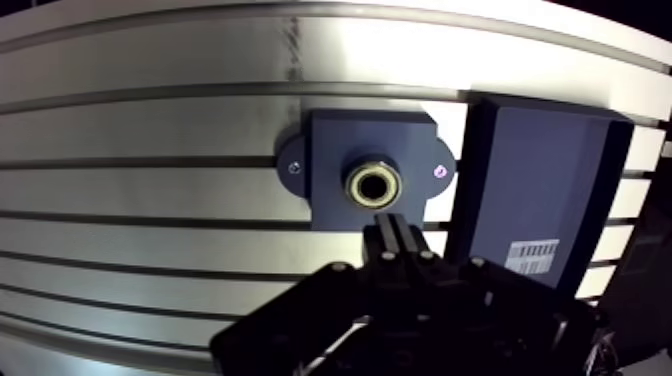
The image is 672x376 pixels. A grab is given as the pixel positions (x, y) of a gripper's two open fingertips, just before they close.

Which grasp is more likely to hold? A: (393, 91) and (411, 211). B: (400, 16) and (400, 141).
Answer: A

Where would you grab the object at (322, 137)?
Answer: [[366, 100], [367, 218]]

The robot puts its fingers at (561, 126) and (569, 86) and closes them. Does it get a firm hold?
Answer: Yes

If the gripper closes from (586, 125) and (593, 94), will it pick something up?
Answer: Yes

